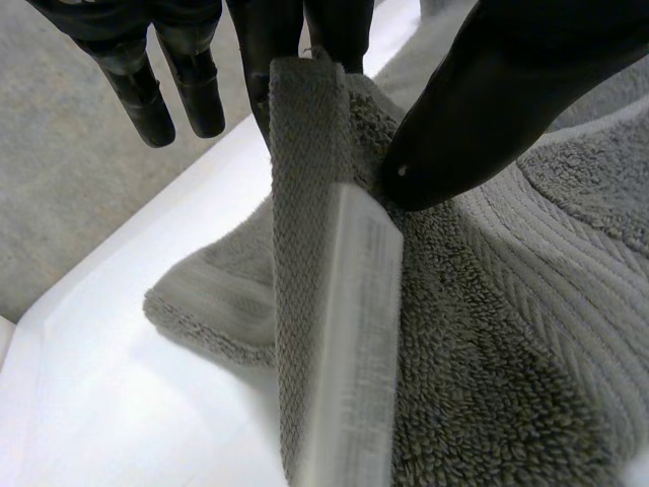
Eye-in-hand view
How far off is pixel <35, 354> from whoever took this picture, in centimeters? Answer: Roughly 42.6 centimeters
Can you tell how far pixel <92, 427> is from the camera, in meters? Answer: Roughly 0.267 meters
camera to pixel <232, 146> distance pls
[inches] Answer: Roughly 23.3 inches
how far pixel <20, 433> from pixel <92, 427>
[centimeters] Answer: Roughly 10.6 centimeters
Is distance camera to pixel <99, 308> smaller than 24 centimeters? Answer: No
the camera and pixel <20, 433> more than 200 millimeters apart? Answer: Yes
